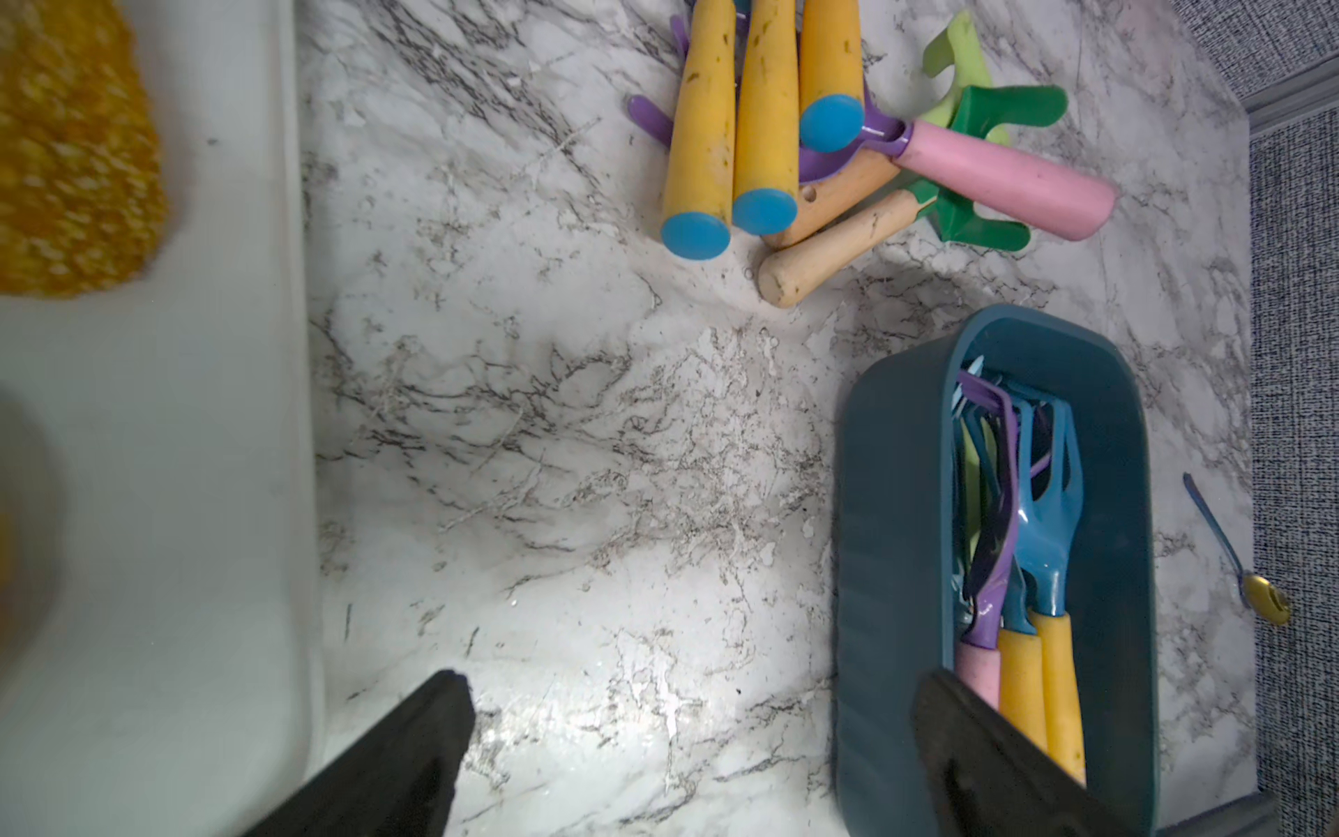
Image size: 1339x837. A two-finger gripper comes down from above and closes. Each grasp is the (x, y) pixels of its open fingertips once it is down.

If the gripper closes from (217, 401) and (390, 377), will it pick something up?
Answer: Yes

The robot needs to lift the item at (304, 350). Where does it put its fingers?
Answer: [[185, 361], [411, 372]]

